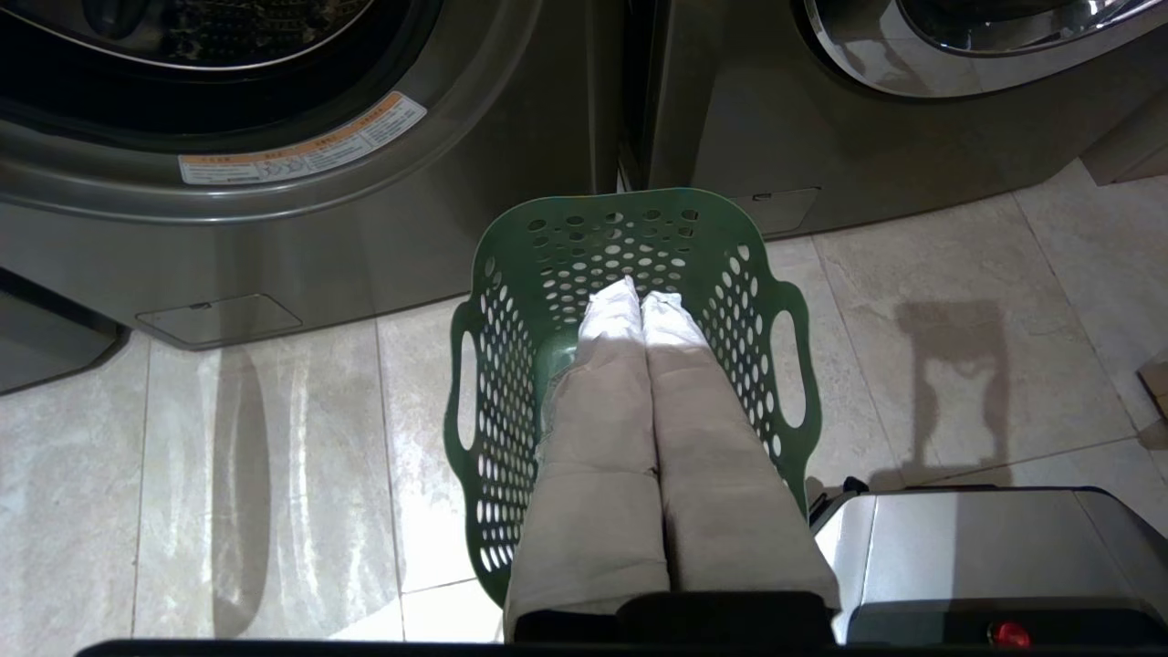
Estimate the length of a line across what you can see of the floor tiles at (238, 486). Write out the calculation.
Real size: about 32.2 cm
Edges: (143, 494), (386, 475)
Size in pixels = sqrt((386 - 143)^2 + (494 - 475)^2) = 244 px
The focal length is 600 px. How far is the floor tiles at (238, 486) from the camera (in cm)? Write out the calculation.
Depth = focal length * real size / size in pixels = 600 * 32.2 / 244 = 79.2 cm
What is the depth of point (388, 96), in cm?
52.9
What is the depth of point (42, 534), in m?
0.763
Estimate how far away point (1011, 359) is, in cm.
81.1
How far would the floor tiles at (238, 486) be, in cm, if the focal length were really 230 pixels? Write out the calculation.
Depth = focal length * real size / size in pixels = 230 * 32.2 / 244 = 30.4 cm
